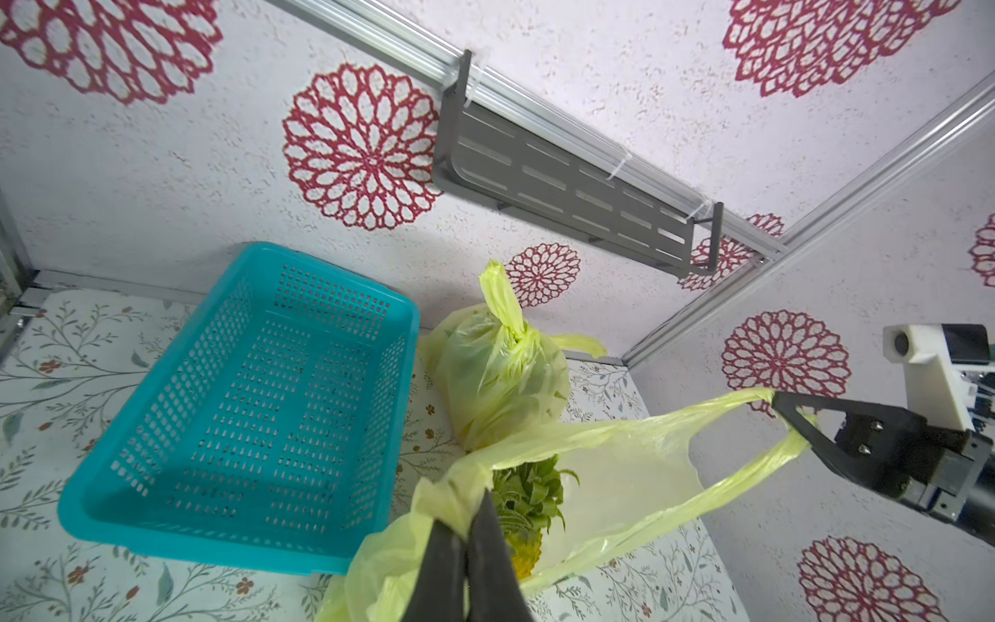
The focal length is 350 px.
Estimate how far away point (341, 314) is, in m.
0.563
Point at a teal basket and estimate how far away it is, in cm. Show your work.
Position in the image: (240, 467)
Opposite edges: (215, 563), (266, 244)
Apparent size = √((266 − 215)² + (563 − 244)²) = 323 px
Real size ≈ 34.6 cm
Distance from the camera = focal length × real size / apparent size = 350 × 34.6 / 323 = 37.5 cm
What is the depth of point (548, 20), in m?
0.357
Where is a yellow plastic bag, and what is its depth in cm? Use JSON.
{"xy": [495, 366], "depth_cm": 43.2}
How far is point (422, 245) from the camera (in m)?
0.546
